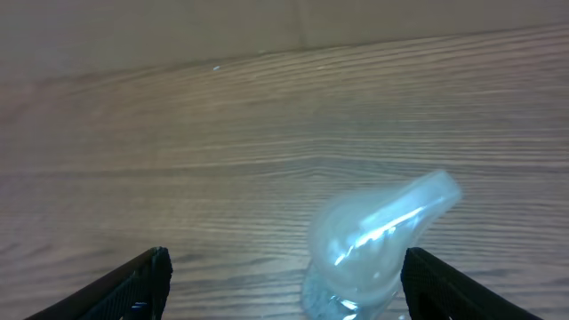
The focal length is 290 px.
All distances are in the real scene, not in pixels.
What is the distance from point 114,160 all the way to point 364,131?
0.996 ft

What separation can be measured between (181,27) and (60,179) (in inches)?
9.72

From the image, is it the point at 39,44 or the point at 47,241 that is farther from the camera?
the point at 39,44

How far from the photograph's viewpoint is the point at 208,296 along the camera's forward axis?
26.3 centimetres

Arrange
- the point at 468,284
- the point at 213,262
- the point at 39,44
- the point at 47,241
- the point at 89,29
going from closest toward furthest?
the point at 468,284
the point at 213,262
the point at 47,241
the point at 89,29
the point at 39,44

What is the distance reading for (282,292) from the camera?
0.823ft

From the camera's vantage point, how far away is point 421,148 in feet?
0.917

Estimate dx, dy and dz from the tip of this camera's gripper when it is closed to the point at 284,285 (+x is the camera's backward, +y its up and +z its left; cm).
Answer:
(-15.8, -7.7, -0.3)

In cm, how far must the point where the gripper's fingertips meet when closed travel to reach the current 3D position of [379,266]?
17.5

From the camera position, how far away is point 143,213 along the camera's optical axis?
31.6 cm

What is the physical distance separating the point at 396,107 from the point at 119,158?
0.334 meters

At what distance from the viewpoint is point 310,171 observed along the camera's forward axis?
295 mm

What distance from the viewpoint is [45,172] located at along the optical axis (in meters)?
0.375

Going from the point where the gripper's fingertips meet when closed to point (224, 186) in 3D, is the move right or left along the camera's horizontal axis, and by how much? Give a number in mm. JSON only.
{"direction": "left", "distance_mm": 61}

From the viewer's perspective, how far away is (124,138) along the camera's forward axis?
371mm

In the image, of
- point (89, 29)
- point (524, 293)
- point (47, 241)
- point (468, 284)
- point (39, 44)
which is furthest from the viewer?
point (39, 44)

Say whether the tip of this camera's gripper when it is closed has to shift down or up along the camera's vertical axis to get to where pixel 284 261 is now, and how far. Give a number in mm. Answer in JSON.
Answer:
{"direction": "down", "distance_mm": 59}

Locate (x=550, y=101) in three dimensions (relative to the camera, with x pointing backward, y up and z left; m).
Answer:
(-0.273, 0.054, -0.257)

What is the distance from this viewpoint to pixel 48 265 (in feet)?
1.028

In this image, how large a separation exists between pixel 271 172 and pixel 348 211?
88mm

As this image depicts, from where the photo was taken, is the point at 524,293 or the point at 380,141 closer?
the point at 524,293

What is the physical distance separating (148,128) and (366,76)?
0.278 metres

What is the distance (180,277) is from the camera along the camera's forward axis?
276mm

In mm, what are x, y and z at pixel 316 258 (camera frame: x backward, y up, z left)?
(-256, -89, -31)

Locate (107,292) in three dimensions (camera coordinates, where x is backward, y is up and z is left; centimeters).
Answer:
(-6.5, -3.0, 4.0)

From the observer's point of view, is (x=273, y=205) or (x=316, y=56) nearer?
(x=273, y=205)

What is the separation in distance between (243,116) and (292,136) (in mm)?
69
